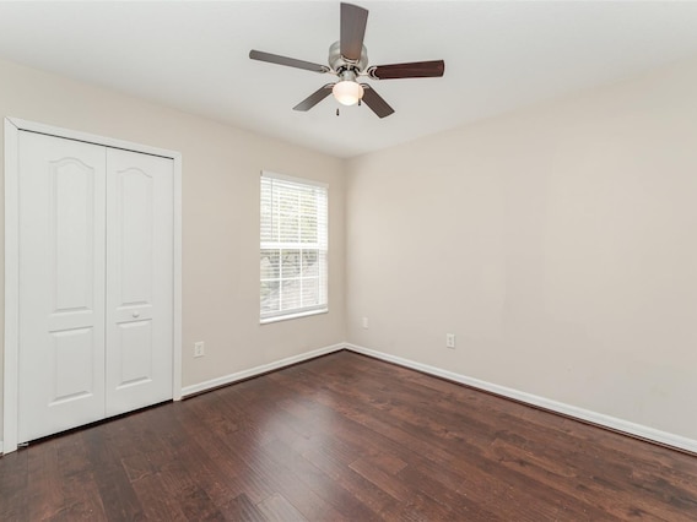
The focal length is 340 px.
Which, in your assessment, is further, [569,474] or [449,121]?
[449,121]

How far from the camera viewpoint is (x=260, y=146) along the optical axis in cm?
350

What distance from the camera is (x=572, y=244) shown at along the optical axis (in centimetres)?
253

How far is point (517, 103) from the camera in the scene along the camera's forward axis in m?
2.69

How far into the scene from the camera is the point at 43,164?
7.68ft

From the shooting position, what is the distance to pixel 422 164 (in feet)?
11.5

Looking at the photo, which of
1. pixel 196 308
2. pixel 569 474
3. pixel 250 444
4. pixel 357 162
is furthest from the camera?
pixel 357 162

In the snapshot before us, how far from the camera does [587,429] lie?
2344 millimetres

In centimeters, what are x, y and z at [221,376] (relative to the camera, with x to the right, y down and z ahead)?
(-119, 109, 323)

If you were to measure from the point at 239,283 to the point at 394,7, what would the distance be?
102 inches

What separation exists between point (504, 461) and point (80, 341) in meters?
2.98

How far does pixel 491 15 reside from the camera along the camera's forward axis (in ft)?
5.65

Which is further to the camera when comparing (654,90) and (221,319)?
(221,319)

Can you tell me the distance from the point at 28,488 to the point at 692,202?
165 inches

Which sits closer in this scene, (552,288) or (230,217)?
(552,288)

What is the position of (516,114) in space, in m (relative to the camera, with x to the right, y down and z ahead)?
(1.41, -1.24, 2.81)

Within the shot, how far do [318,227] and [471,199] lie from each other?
1.83 metres

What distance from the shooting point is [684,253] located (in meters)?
2.08

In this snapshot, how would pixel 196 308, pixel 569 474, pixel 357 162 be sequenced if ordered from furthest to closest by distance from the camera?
pixel 357 162
pixel 196 308
pixel 569 474

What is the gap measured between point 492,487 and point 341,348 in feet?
8.76

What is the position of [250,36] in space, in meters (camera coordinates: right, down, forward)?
(-0.55, -1.28, 1.94)

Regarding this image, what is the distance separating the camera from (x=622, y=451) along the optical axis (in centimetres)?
208

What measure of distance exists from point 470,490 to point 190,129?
11.0 feet
